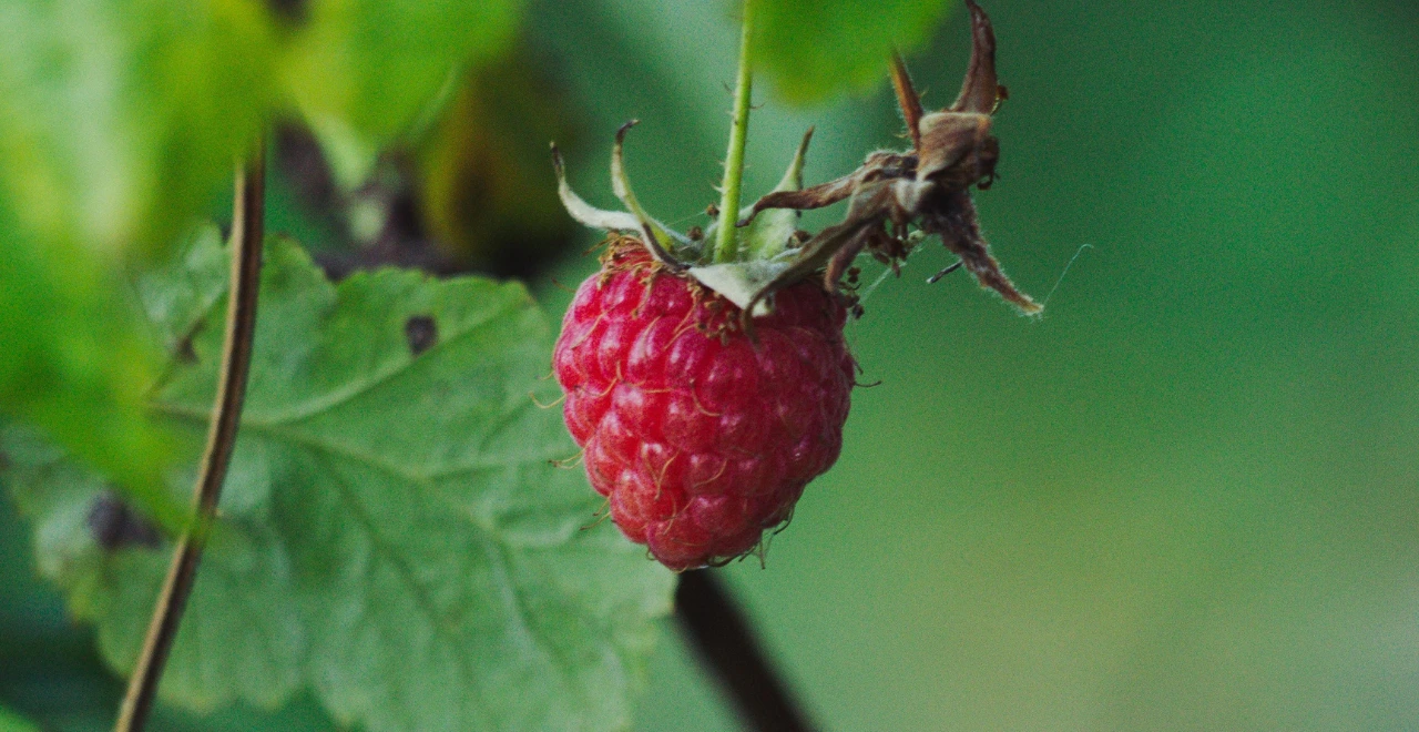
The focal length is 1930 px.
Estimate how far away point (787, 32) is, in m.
0.085
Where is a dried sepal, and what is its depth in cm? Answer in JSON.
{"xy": [646, 222], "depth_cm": 11.5}
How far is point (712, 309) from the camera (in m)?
0.116
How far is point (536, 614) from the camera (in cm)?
15.0
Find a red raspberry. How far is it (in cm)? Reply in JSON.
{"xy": [698, 405], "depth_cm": 11.5}
